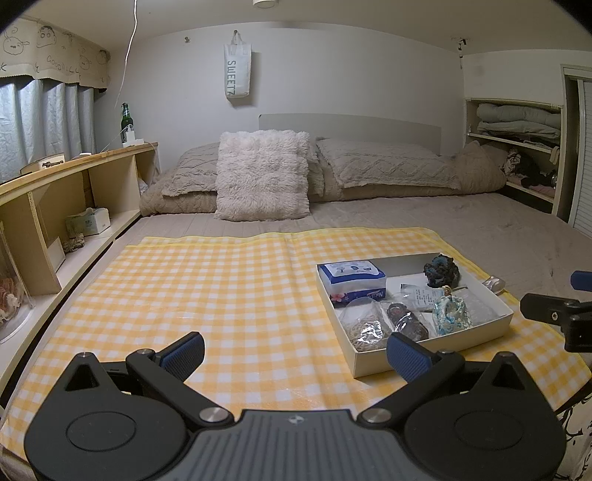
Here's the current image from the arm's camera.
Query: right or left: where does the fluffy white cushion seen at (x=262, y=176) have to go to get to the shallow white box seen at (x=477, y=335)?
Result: right
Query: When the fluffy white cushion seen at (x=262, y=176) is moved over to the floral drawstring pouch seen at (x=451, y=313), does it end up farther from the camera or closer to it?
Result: closer
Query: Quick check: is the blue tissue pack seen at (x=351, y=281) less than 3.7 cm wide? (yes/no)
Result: no
